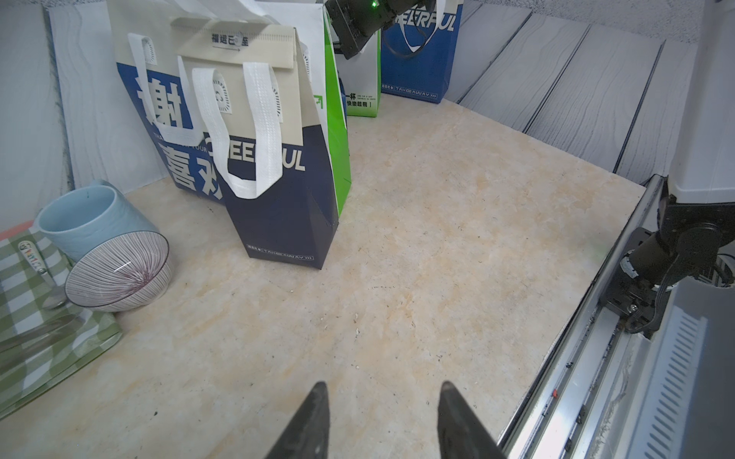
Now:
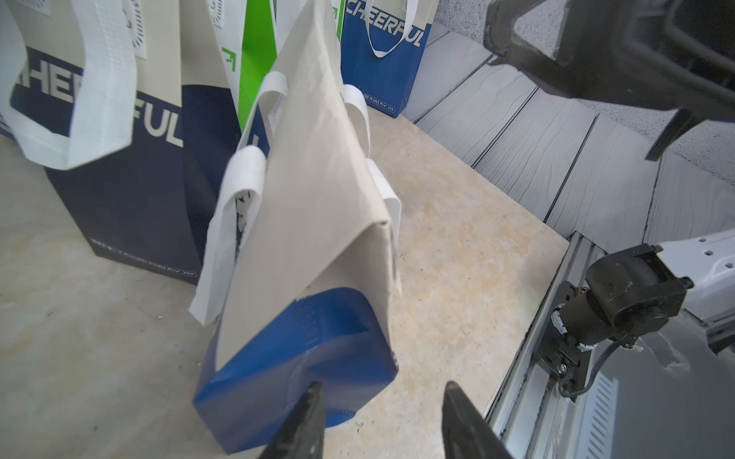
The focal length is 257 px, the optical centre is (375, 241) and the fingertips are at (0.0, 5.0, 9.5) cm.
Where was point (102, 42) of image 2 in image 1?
[263, 121]
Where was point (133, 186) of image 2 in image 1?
[275, 203]
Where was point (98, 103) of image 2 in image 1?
[265, 156]
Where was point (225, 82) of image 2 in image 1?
[318, 120]
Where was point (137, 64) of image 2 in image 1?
[280, 127]
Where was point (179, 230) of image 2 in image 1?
[302, 228]
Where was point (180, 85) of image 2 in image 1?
[301, 132]
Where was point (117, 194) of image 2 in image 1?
[266, 210]
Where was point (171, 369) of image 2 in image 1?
[306, 322]
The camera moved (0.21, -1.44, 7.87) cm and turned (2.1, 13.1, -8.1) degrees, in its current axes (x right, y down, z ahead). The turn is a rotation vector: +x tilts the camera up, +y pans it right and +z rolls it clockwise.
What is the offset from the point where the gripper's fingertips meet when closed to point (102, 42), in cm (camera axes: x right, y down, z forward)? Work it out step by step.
In image 1: (263, 121)
Lens distortion: small
Corrected for the turn = (263, 121) rotated by (-2.1, -13.1, 8.1) degrees = (208, 97)
Parallax in x = 208 - 102 = 106 px
Pixels from centre = 208 - 375 = -167 px
Depth = (focal length × move right - pixels from centre × move ahead) / parallax = (257 × 0.21 - (-167) × 7.87) / 106 = (53.97 - (-1314.29)) / 106 = 1368.26 / 106 = 12.9 cm
Right of the camera ≈ -13.7 cm
Down from the camera ≈ -9.4 cm
Offset = (right, down, depth) - fingertips = (-13.7, -9.4, 12.9) - (0.0, 5.0, 9.5) = (-13.7, -14.4, 3.4) cm
Would the fingertips close on that exact spot? no
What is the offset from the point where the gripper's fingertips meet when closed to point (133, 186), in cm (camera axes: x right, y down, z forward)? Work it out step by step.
In image 1: (275, 203)
Lens distortion: small
Corrected for the turn = (275, 203) rotated by (-2.1, -13.1, 8.1) degrees = (207, 189)
Parallax in x = 207 - 133 = 74 px
Pixels from centre = 207 - 375 = -168 px
Depth = (focal length × move right - pixels from centre × move ahead) / parallax = (257 × 0.21 - (-168) × 7.87) / 74 = (53.97 - (-1322.16)) / 74 = 1376.13 / 74 = 18.6 cm
Right of the camera ≈ -17.7 cm
Down from the camera ≈ -3.7 cm
Offset = (right, down, depth) - fingertips = (-17.7, -3.7, 18.6) - (0.0, 5.0, 9.5) = (-17.7, -8.7, 9.1) cm
Would the fingertips close on that exact spot? no
